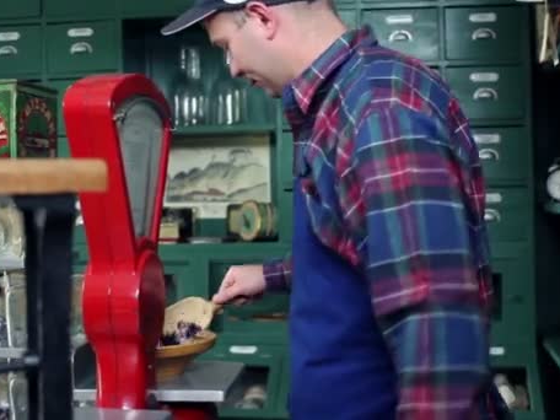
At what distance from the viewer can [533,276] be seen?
3.37m

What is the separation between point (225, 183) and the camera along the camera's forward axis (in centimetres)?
391

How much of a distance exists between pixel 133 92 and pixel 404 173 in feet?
1.82

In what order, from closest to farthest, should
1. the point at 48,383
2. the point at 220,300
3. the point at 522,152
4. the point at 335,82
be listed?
the point at 48,383 → the point at 335,82 → the point at 220,300 → the point at 522,152

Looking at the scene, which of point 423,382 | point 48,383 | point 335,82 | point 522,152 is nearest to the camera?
point 48,383

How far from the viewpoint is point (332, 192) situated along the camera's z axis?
1159 mm

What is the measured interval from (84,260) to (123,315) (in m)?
2.21

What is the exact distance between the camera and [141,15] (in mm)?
3613

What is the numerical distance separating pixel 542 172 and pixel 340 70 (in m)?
2.43

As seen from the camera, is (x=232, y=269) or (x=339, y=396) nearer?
(x=339, y=396)

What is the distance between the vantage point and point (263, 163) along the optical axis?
12.8 feet

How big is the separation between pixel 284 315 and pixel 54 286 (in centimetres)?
297

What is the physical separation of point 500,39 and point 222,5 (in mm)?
2298

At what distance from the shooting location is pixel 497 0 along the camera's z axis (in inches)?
134

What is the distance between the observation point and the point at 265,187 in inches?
153

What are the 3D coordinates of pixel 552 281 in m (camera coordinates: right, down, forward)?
(1.03, 0.27, 3.46)

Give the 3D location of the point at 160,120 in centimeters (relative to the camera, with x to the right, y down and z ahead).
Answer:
(-21, -16, 161)

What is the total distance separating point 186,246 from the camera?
11.6 ft

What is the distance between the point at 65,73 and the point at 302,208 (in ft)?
8.59

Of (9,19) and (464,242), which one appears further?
(9,19)

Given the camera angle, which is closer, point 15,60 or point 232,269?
point 232,269

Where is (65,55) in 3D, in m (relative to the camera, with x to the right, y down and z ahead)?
(-0.86, -0.62, 3.68)

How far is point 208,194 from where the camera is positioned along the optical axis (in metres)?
3.92
